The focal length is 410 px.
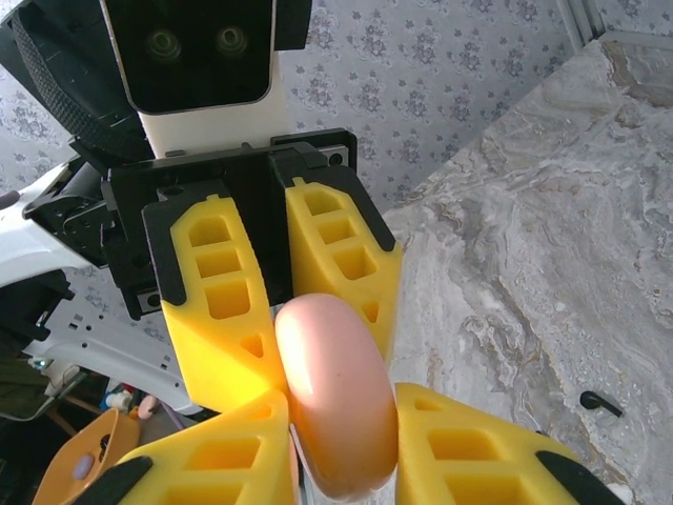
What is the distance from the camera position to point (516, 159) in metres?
0.607

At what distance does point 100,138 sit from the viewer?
0.616 feet

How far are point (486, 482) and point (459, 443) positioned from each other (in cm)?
1.3

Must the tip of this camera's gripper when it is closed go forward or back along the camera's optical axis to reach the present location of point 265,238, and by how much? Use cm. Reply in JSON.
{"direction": "forward", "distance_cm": 6.5}

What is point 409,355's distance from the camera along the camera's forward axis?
1.723ft

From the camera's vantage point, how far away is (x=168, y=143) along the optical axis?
0.148 m

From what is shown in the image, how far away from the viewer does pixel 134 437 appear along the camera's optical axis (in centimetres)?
78.2

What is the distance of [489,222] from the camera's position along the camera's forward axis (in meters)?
0.570

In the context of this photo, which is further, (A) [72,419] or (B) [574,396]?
(A) [72,419]

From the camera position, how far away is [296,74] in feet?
2.083

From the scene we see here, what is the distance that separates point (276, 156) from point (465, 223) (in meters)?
0.498

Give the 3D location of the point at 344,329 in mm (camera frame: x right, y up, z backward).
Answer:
(1, -16, -84)

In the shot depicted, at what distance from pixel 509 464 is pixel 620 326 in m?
0.409

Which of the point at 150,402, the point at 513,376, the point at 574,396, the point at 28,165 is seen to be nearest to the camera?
the point at 574,396

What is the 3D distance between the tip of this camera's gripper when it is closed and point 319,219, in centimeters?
5.5

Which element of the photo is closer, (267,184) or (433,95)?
(267,184)

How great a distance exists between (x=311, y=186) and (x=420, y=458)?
3.61 inches

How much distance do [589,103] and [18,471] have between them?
10.285ft

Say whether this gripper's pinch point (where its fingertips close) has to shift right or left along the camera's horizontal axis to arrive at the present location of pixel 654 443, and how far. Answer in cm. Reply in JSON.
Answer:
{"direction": "right", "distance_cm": 24.9}

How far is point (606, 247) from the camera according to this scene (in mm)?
440

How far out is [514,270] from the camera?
19.60 inches

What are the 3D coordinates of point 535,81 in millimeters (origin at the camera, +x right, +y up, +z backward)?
(351, 303, -724)

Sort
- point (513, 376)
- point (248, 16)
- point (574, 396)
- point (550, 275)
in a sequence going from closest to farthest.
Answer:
1. point (248, 16)
2. point (574, 396)
3. point (513, 376)
4. point (550, 275)

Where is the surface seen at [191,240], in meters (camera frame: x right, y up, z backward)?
(-0.041, 0.003, -0.115)

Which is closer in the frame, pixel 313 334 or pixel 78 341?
pixel 313 334

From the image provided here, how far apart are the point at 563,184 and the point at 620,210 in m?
0.087

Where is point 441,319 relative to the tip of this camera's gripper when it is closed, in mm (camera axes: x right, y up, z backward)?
(130, -51, -433)
